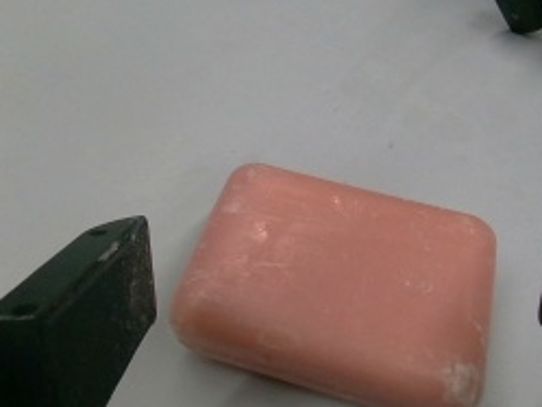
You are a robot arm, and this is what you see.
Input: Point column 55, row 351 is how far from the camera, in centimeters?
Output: 6.6 cm
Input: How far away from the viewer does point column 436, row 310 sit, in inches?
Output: 4.4 in
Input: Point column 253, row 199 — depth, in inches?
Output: 5.1 in
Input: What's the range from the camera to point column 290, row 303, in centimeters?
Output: 11.2 cm
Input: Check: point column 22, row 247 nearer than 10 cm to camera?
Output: no
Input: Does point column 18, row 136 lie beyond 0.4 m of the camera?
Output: no
